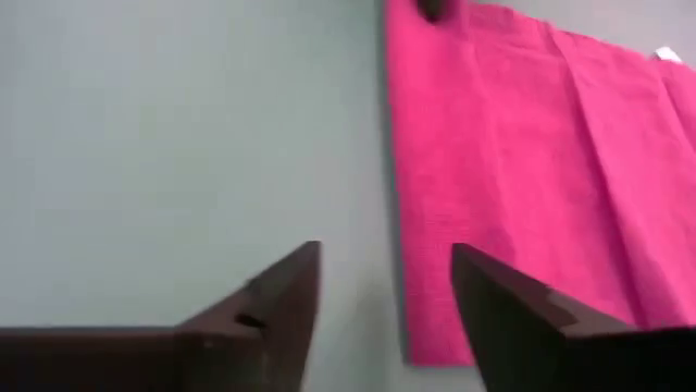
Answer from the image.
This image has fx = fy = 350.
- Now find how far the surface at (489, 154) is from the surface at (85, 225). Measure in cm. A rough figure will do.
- Approximately 17 cm.
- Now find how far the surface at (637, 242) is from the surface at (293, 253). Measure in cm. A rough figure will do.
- Approximately 18 cm.
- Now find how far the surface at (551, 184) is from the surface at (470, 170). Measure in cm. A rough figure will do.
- Approximately 5 cm.
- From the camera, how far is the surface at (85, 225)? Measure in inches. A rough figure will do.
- Approximately 5 in.
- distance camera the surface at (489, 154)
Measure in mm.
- Approximately 171 mm.
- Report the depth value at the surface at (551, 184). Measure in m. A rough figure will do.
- Approximately 0.18 m.
